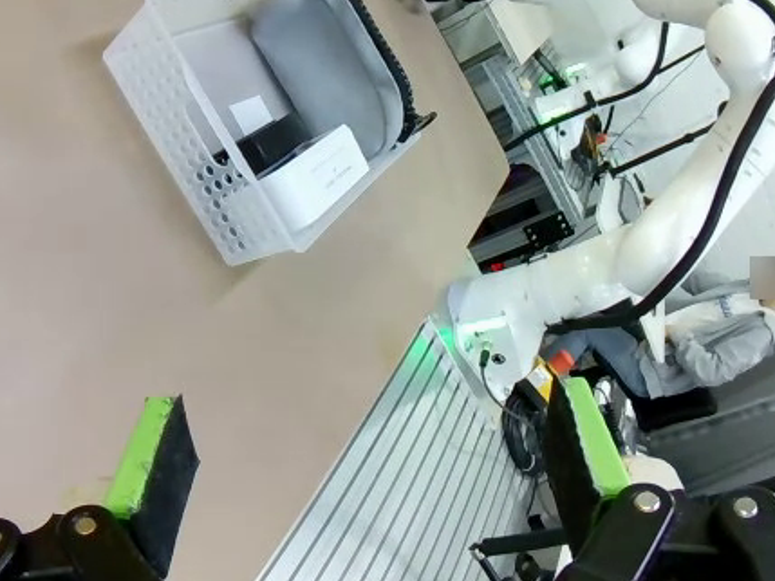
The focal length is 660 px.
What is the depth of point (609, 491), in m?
0.096
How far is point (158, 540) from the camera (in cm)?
10.3
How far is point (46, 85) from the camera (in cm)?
42.3
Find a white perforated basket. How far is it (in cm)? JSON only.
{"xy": [150, 69], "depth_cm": 45.3}
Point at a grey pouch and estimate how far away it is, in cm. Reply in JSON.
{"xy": [315, 33], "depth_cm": 61.0}
